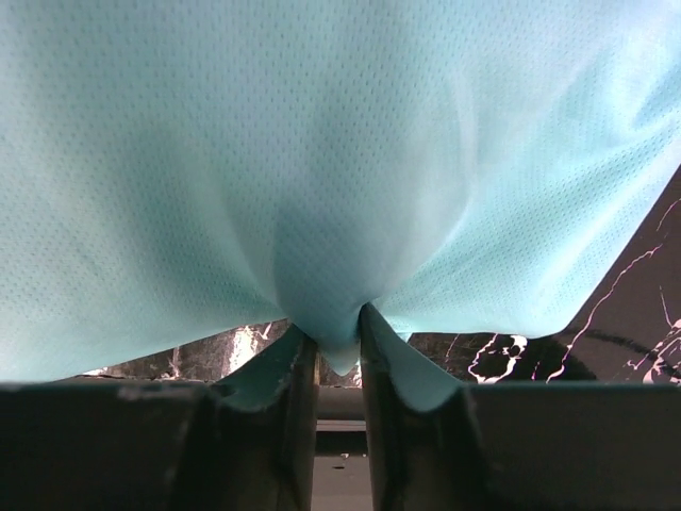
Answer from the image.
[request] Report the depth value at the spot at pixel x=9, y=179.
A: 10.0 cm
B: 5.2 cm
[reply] A
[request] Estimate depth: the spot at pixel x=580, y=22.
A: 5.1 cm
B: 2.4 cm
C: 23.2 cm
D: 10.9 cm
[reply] D
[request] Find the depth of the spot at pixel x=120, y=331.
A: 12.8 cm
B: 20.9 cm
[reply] A
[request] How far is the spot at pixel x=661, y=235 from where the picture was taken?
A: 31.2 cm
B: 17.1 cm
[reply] B
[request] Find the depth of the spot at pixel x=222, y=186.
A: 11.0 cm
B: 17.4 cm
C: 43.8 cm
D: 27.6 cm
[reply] A
